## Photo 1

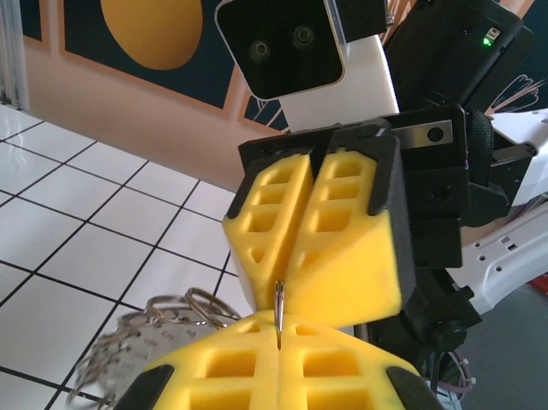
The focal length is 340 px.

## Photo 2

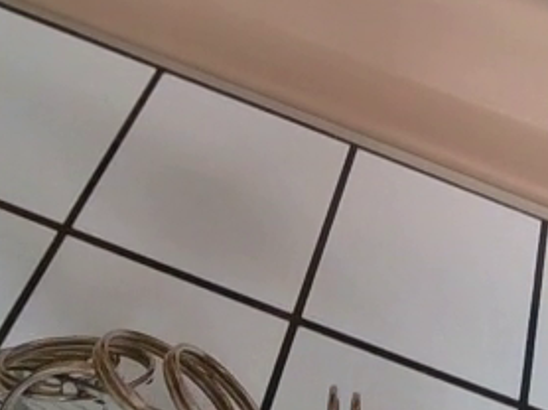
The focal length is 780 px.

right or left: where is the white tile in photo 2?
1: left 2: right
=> 2
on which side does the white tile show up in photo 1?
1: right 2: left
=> 2
